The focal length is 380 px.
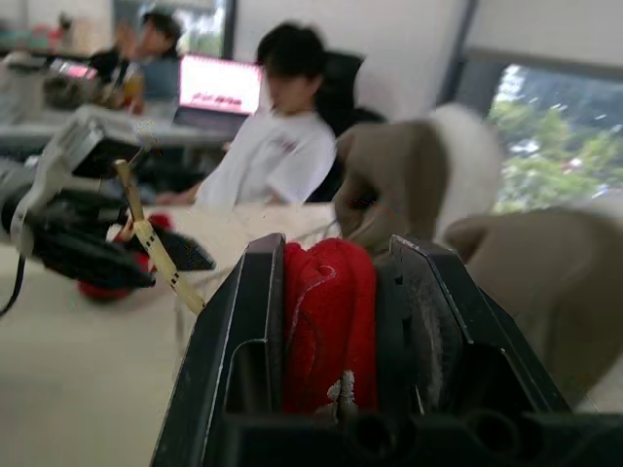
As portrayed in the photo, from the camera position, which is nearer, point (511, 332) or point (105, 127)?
point (511, 332)

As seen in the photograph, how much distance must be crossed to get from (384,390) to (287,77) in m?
1.036

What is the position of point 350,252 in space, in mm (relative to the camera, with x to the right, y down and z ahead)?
(10, 4, 93)

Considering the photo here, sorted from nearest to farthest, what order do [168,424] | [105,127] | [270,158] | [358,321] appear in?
[168,424] → [358,321] → [105,127] → [270,158]

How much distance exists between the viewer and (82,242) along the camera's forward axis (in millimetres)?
281

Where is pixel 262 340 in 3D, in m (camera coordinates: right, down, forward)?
(-0.008, 0.017, 0.061)

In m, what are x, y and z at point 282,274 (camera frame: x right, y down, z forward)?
(-0.006, 0.009, 0.082)

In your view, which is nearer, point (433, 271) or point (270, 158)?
point (433, 271)

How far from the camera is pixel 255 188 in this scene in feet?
3.303

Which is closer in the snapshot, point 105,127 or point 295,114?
point 105,127

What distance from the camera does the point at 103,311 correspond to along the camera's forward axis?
1.366ft

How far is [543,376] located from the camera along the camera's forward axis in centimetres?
6.1

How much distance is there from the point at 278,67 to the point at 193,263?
2.696 feet

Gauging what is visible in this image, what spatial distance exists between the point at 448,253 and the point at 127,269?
0.862ft

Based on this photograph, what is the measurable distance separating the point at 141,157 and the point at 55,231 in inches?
3.26

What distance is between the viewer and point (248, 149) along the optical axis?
40.10 inches

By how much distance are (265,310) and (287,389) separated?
20mm

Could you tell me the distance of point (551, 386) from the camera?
0.060 meters

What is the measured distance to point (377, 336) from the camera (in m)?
0.080

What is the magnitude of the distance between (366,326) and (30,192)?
11.91 inches

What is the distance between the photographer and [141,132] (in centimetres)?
29.3

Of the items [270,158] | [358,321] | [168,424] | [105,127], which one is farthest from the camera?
[270,158]

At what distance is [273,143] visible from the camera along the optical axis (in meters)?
1.014
